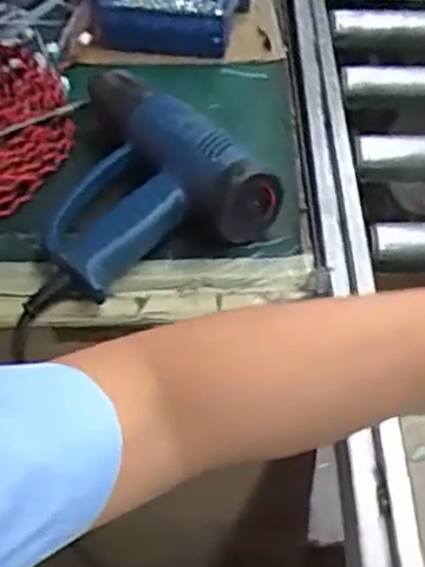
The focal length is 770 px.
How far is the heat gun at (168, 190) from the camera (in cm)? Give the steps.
Opposite edges: (108, 70), (33, 320)
Actual size ≈ 21.9 cm
Apparent size = √((108 - 33)² + (320 - 70)²) = 261 px
Distance = focal length · actual size / apparent size = 770 · 21.9 / 261 = 64.6 cm
